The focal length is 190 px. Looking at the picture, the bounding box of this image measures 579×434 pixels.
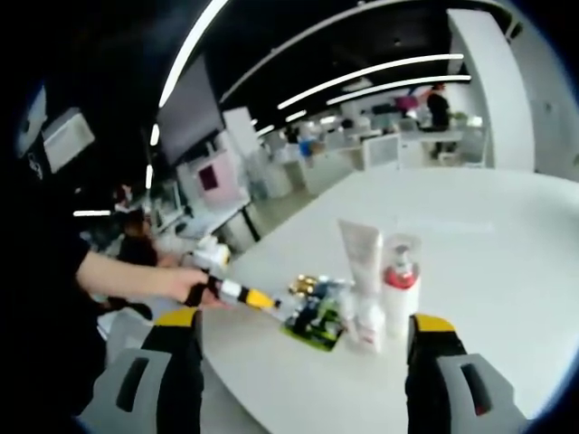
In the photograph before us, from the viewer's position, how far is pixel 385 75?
3.070m

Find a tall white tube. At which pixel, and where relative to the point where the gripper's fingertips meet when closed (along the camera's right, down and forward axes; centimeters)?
[362, 257], offset (6.1, -1.9, 8.7)

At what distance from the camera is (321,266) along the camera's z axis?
0.461 m

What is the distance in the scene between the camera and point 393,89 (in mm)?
3208

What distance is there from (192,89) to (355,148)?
2247mm

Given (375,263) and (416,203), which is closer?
(375,263)

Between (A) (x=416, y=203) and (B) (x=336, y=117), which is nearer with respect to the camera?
(A) (x=416, y=203)

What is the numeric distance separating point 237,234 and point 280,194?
2.085 metres

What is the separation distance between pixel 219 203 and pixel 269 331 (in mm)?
678

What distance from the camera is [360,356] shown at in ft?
0.743

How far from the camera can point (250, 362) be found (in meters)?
0.270

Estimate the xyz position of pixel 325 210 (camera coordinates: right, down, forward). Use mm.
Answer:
(101, -66, 774)

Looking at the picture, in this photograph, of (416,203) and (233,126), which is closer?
(416,203)

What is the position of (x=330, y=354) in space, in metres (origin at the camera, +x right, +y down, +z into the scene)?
(0.047, 0.199, 0.247)

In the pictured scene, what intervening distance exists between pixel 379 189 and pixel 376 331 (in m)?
0.701

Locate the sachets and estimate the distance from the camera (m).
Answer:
(316,316), 0.327 m

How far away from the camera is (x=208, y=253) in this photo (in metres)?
0.346

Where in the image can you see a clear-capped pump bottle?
(400, 283)

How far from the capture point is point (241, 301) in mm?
330

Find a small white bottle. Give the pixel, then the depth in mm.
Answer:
(369, 325), 189 mm

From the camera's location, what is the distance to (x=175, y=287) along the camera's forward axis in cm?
29.5
